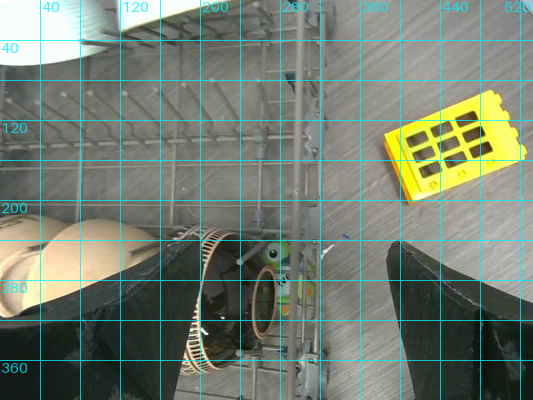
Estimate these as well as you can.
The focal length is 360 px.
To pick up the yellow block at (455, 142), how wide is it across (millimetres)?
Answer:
63 mm
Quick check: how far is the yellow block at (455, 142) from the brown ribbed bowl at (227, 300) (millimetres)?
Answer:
220 mm
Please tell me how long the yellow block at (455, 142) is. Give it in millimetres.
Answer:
99 mm
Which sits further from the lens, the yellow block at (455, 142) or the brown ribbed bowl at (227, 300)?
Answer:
the yellow block
